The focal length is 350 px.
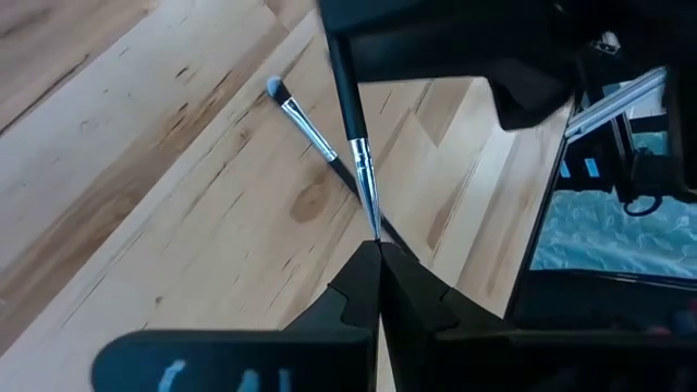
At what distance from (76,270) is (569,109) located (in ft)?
1.702

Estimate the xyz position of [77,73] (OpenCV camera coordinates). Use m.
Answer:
(-0.098, -0.045, 0.125)

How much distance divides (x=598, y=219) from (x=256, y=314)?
82.89 inches

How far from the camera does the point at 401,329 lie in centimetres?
7.8

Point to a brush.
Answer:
(355, 142)

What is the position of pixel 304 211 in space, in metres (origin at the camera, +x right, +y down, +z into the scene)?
(-0.025, 0.007, 0.191)

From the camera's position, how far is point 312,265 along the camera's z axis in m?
0.195

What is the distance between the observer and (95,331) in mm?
131

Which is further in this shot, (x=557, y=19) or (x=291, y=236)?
(x=291, y=236)

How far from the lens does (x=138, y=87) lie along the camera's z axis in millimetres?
138

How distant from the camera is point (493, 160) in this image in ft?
1.067

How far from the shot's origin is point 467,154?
0.295 meters

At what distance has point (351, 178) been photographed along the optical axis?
20.8 cm

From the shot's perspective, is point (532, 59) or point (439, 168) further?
point (439, 168)

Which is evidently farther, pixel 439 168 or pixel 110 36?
pixel 439 168

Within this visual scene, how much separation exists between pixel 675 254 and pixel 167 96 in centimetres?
196.8

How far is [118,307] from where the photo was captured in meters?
0.136

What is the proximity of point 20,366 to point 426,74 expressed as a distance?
168mm
